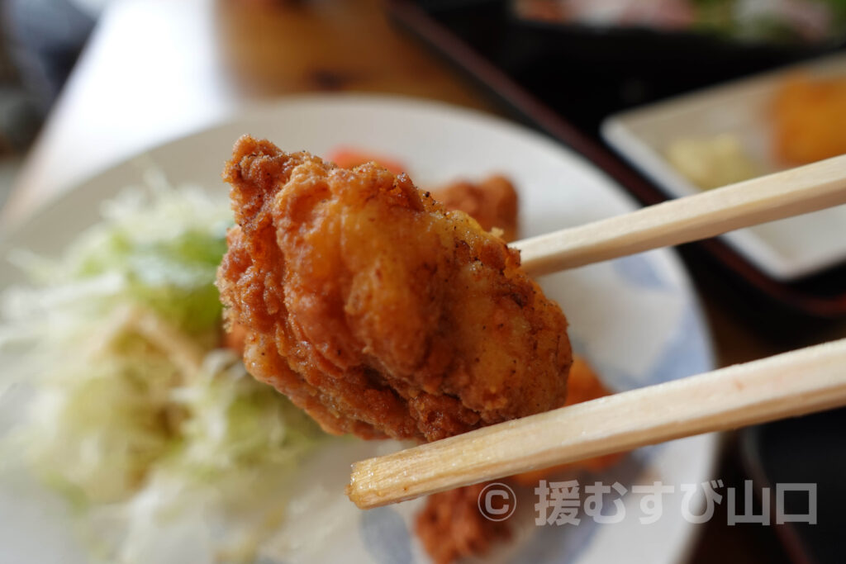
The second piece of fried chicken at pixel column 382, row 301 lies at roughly 92 mm from the camera.
